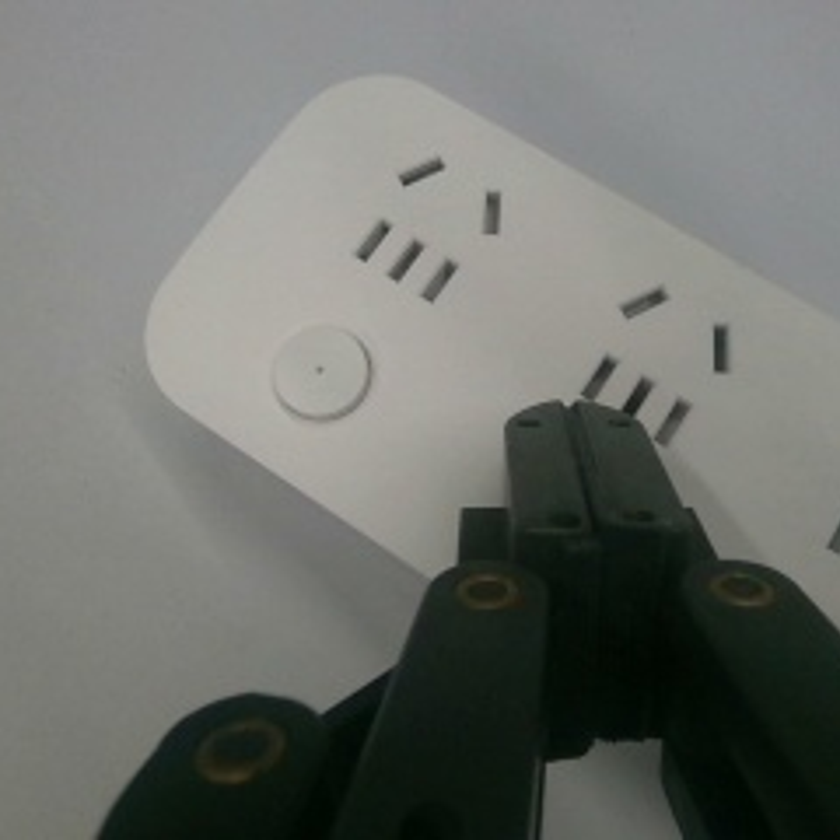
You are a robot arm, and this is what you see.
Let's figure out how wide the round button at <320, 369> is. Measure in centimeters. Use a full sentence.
Measured across, the round button at <320, 369> comes to 1.4 centimeters.
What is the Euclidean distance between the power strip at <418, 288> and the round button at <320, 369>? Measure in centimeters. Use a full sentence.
A straight line from the power strip at <418, 288> to the round button at <320, 369> would be 2.0 centimeters long.
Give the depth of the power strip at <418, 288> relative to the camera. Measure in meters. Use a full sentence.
The distance from the camera to the power strip at <418, 288> is 0.120 meters.
